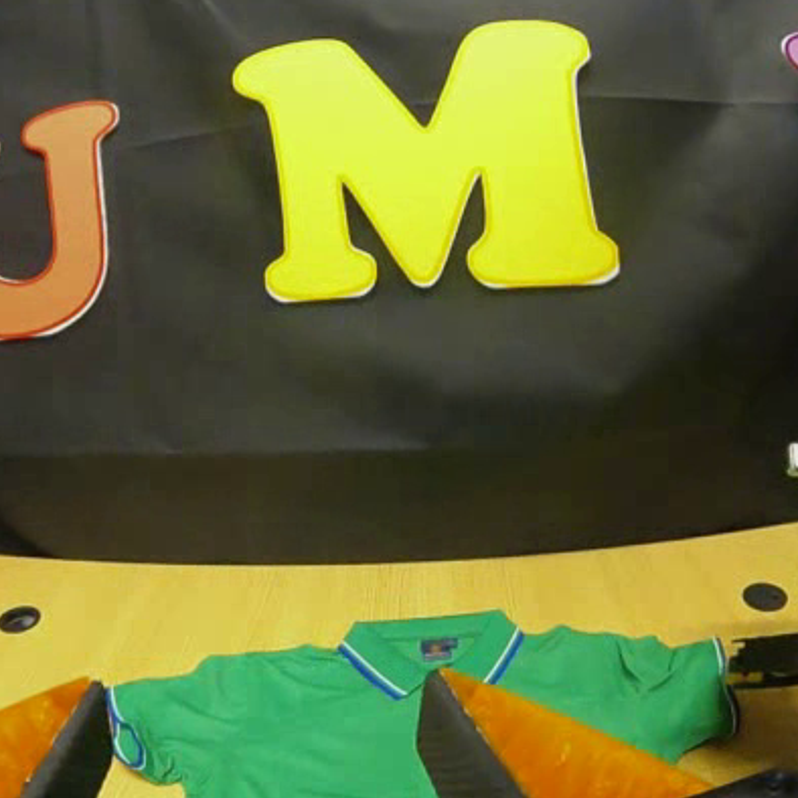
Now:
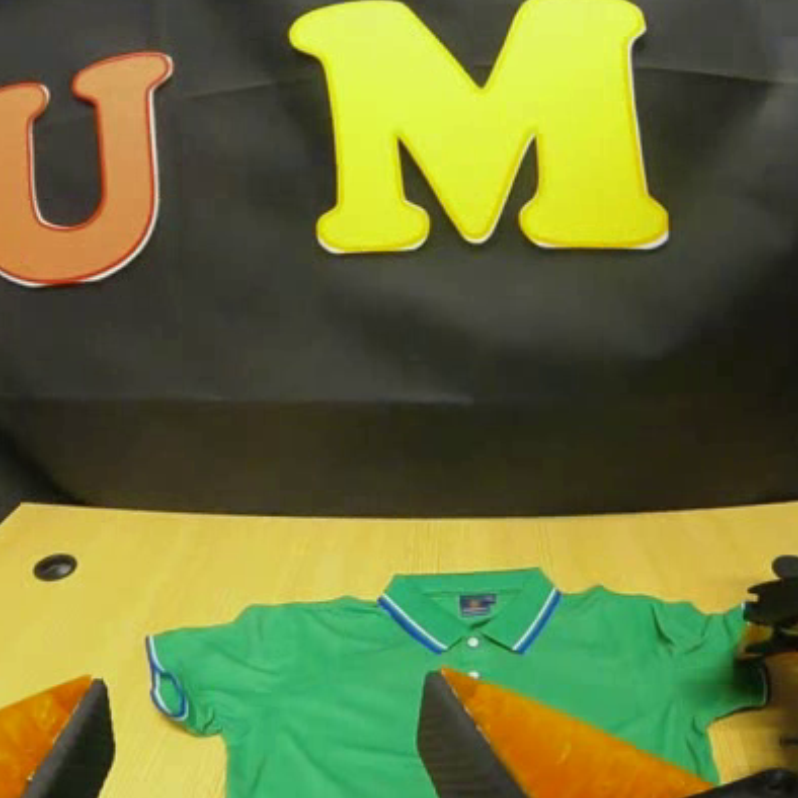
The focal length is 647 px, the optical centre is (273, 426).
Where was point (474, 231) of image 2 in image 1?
[422, 275]
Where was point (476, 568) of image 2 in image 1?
[438, 612]
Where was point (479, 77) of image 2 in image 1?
[422, 116]
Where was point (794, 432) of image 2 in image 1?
[766, 458]
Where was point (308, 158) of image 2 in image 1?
[255, 206]
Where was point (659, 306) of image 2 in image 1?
[613, 342]
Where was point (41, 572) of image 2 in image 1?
[5, 623]
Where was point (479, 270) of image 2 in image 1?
[428, 314]
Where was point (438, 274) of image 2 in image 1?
[387, 319]
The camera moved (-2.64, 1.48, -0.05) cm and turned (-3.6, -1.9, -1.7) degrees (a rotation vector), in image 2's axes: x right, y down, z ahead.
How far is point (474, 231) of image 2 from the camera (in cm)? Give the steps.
Match in image 1: (422, 275)
Lens distortion: too large to triangulate
Depth by eye ≈ 55.5 cm
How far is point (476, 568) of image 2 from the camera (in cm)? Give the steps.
Match in image 1: (438, 612)
Lens distortion: too large to triangulate
Depth by eye ≈ 61.9 cm
